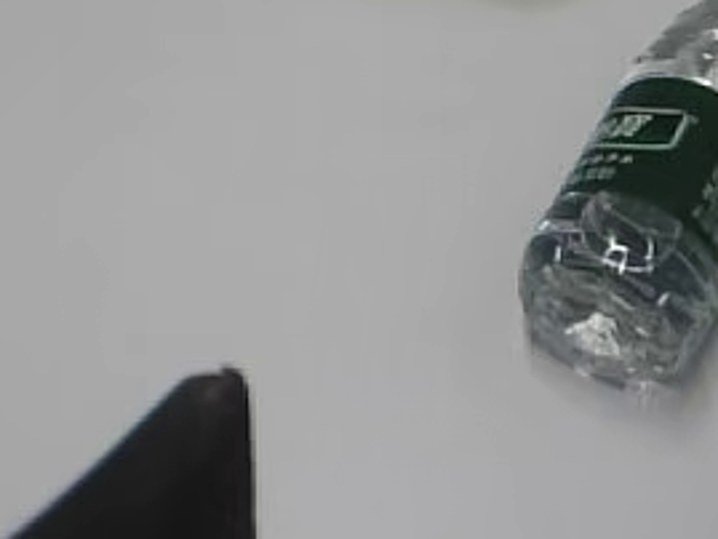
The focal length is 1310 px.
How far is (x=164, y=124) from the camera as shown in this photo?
0.476m

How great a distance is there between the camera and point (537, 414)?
0.399m

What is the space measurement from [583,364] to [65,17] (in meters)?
0.246

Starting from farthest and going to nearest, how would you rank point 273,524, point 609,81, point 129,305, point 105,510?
point 609,81
point 129,305
point 273,524
point 105,510

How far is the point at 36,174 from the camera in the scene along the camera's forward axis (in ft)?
1.521

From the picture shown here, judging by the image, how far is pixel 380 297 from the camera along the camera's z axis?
16.77 inches

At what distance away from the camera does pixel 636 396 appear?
15.79 inches

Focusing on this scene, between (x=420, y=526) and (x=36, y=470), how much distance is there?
112 millimetres

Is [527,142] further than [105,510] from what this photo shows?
Yes

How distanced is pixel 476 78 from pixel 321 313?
117 mm

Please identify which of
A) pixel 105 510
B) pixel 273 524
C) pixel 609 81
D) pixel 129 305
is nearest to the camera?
pixel 105 510

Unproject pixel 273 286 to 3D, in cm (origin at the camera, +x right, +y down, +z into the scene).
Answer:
(-2.7, 0.5, 43.1)

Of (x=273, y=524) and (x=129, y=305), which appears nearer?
(x=273, y=524)

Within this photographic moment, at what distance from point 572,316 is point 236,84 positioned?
167 millimetres

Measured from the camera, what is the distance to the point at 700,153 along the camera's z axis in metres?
0.386

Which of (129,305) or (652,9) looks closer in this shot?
(129,305)

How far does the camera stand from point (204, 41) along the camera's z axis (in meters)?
0.500

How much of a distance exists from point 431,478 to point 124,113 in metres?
0.182

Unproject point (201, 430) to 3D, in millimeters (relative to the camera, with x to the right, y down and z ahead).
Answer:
(-12, 12, 106)

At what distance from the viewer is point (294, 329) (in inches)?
16.57

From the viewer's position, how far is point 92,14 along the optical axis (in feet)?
1.678

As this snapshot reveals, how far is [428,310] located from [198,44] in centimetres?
15.1

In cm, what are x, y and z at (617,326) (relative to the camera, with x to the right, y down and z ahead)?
(7.6, 1.7, 38.3)
